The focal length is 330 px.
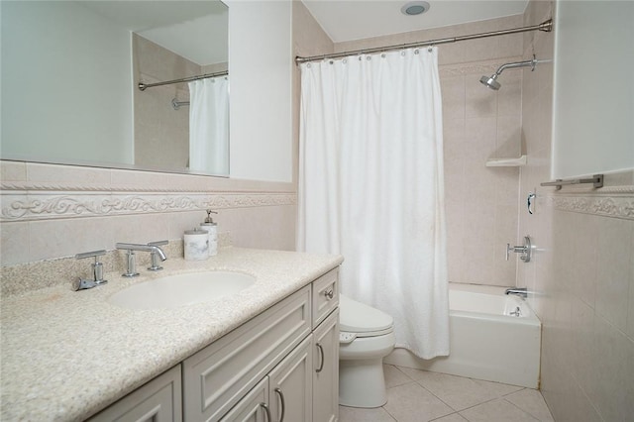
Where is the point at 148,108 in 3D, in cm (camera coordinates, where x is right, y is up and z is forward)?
(-59, 36, 115)

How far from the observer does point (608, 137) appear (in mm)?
1134

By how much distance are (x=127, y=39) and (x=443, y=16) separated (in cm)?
229

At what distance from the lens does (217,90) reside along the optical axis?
1.49 meters

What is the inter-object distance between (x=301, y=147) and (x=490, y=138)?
1.54 metres

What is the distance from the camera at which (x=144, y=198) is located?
110 centimetres

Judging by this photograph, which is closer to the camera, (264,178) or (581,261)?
(581,261)

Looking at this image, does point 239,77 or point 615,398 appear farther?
point 239,77

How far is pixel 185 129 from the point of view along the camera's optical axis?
1.34 m

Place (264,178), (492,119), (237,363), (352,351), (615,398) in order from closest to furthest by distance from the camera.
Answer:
(237,363)
(615,398)
(352,351)
(264,178)
(492,119)

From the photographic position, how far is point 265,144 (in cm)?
187

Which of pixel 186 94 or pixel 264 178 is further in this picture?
pixel 264 178

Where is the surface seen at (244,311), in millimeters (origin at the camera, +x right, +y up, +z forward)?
(-155, -214, 700)

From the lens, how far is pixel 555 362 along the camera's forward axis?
1.61m

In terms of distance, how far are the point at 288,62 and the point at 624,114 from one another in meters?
1.69

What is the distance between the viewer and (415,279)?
6.35 feet

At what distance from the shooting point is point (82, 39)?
0.94 meters

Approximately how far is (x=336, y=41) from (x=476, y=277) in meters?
2.34

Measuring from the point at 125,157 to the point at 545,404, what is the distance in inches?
89.1

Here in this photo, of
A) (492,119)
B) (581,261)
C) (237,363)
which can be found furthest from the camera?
(492,119)

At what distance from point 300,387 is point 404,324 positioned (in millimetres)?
1155

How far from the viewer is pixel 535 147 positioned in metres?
2.05

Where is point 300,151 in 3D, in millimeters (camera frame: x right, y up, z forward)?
(-107, 391, 2146)
